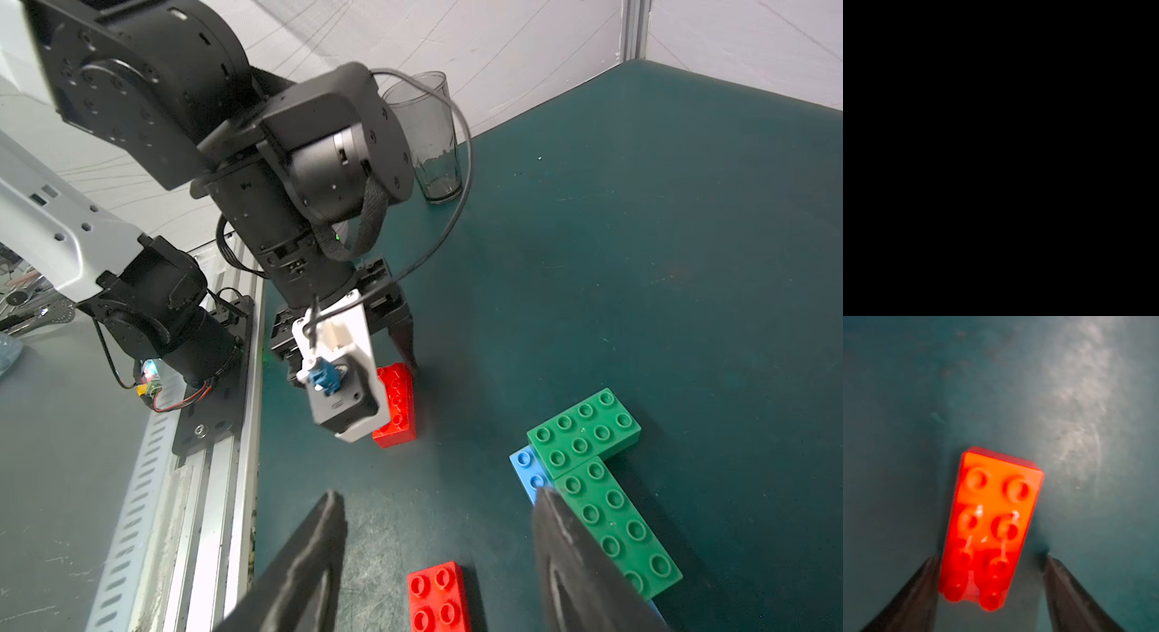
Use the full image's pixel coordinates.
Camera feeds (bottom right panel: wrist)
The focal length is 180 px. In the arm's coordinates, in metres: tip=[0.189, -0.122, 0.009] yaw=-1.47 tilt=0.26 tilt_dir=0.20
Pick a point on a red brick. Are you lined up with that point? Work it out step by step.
Red brick: at (995, 512)
Going straight down, the gripper lands at: (994, 569)
Gap right in the picture ≈ 0.001 m
Gap up in the picture ≈ 0.038 m
Picture right, in the arm's axes = (cos(yaw), sin(yaw)) = (cos(-1.47), sin(-1.47)) = (0.101, -0.995)
Picture up, in the arm's axes = (-sin(yaw), cos(yaw)) = (0.995, 0.101)
Move = gap right · picture right + gap up · picture up = 0.001 · (0.101, -0.995) + 0.038 · (0.995, 0.101) = (0.038, 0.003) m
Goal = tip + move = (0.189, -0.122) + (0.038, 0.003) = (0.227, -0.119) m
Length of the move = √(0.038² + 0.003²) = 0.038 m
Lined up (within 0.02 m)? 0.038 ≥ 0.02, so no
